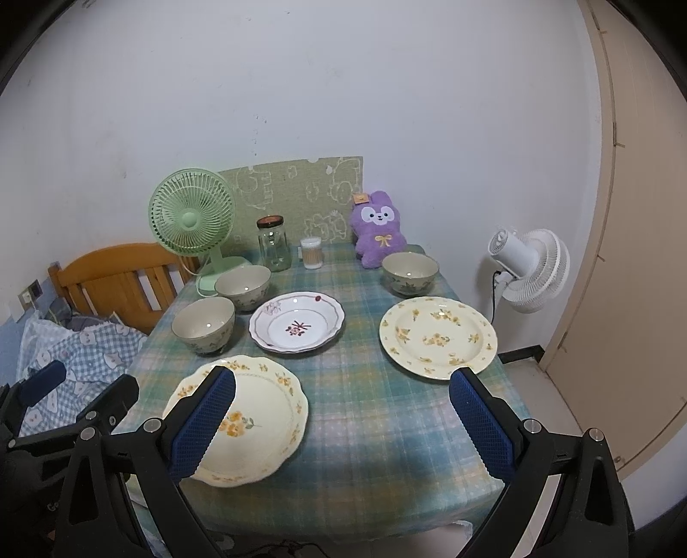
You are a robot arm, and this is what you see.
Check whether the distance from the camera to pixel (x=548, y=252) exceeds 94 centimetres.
No
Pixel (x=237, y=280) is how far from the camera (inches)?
It's 22.6 inches away.
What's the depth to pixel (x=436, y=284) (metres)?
About 0.612 metres.
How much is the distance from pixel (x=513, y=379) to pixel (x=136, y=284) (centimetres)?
Somewhere around 182.3 centimetres.
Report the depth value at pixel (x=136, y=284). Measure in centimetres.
I'd say 80.9 centimetres.
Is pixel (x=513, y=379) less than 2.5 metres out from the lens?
Yes
